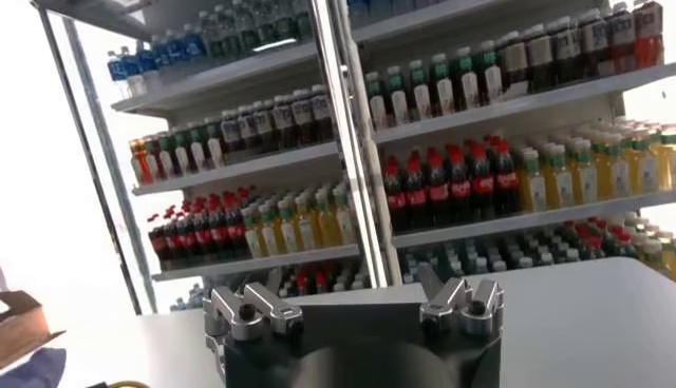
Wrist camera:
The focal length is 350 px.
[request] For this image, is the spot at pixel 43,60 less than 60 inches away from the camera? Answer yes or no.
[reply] No
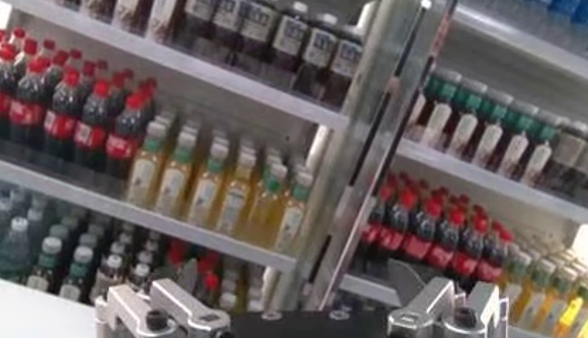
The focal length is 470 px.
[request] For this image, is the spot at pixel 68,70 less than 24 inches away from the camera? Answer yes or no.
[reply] No
